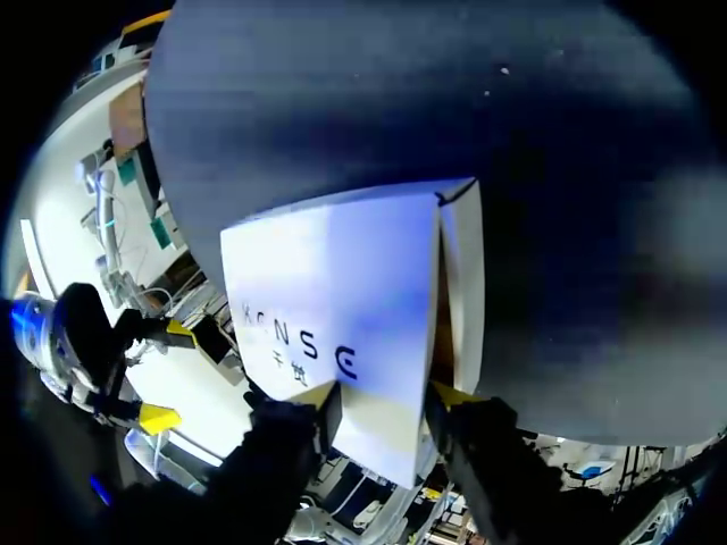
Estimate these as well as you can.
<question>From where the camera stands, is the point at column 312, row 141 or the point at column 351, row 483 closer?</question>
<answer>The point at column 312, row 141.</answer>
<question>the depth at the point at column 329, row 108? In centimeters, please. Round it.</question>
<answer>9 cm.</answer>
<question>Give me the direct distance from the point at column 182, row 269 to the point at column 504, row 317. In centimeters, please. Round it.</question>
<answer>275 cm.</answer>
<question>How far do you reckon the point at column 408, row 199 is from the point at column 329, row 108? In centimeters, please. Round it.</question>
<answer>8 cm.</answer>
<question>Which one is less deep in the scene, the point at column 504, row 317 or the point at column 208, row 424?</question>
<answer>The point at column 504, row 317.</answer>
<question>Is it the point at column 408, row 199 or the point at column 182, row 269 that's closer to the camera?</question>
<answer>The point at column 408, row 199.</answer>
